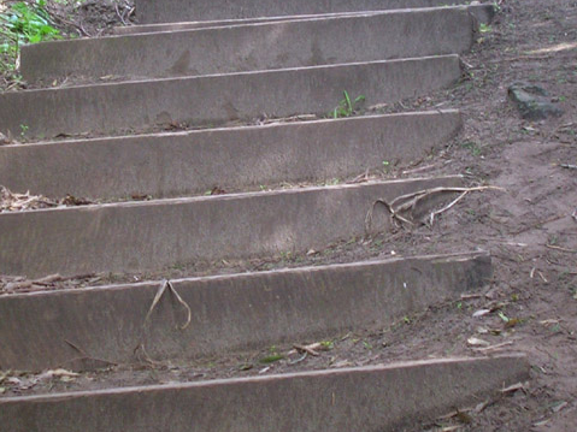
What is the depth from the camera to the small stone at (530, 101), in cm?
354.9
